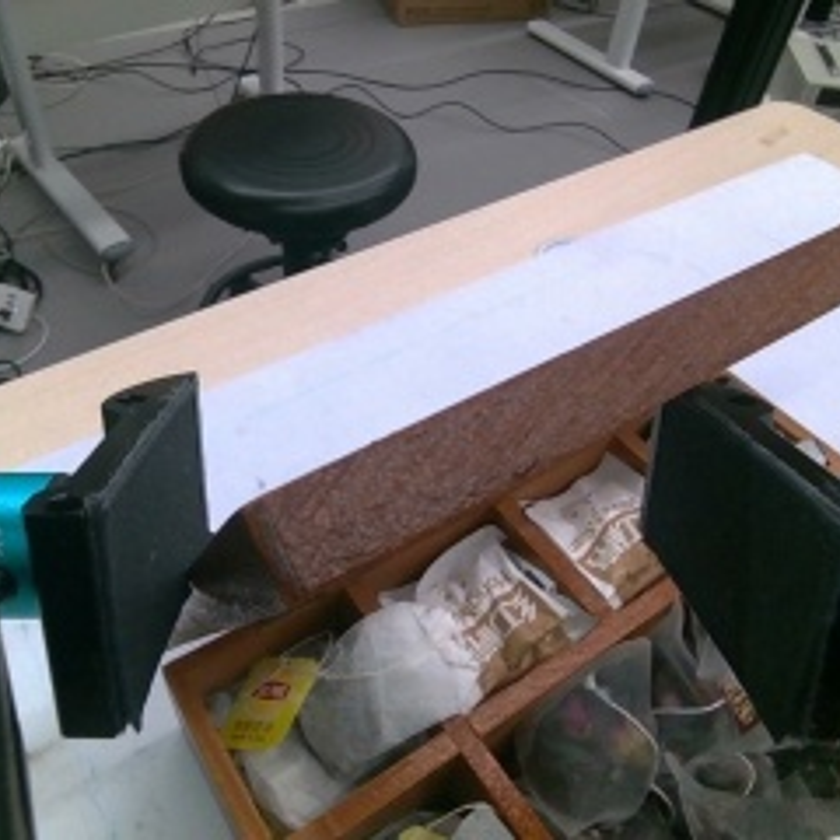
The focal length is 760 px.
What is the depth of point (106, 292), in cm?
148.6
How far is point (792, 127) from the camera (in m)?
0.63
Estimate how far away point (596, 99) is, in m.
2.09
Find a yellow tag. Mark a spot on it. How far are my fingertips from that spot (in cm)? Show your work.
Where the fingertips would meet: pixel (425, 470), depth ≈ 11.4 cm
Yellow tag: pixel (281, 677), depth ≈ 23.5 cm
Forward = object depth − fingertip depth = 23.5 − 11.4 = 12.1 cm
Right of the fingertips ≈ -3.4 cm
Down from the fingertips ≈ 7.2 cm
Distance = √(forward² + right² + down²) = √(12.1² + (-3.4)² + 7.2²) = 14.5 cm
